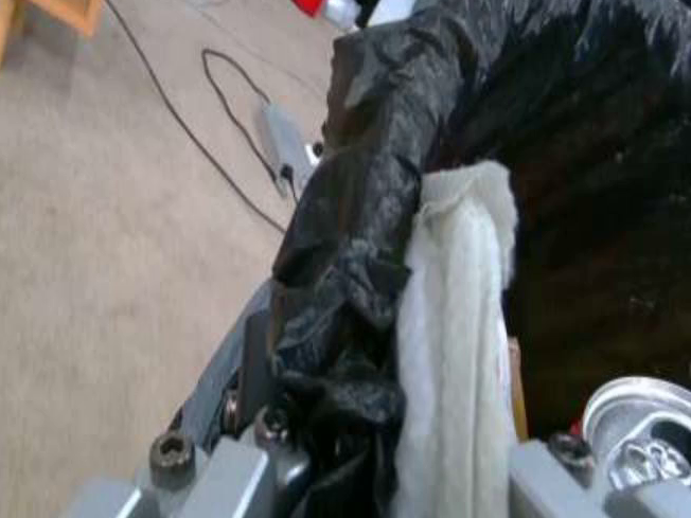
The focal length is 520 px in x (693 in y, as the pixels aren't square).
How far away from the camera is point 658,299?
21.4 cm

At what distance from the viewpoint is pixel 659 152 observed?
18.9 cm

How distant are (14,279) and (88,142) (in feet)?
1.163

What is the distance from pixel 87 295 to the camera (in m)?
0.762

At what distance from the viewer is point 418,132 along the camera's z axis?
4.39 inches

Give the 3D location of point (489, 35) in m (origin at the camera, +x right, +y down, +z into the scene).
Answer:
(0.035, -0.041, 0.134)

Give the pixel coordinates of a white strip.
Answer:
[457, 349]

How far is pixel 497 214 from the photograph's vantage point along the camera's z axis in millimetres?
113

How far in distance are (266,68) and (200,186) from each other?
0.859 m

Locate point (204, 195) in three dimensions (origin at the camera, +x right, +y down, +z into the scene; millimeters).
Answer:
(-319, -108, 1148)

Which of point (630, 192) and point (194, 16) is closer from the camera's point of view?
point (630, 192)

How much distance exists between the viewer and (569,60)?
16.1 centimetres

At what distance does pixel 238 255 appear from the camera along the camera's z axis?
1095mm

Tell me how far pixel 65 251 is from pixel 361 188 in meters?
0.814

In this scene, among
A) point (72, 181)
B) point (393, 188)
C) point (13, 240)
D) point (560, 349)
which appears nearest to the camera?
point (393, 188)

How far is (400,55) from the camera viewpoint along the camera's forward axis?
12.0cm

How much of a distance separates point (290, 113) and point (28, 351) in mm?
1300

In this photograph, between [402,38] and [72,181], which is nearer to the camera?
[402,38]
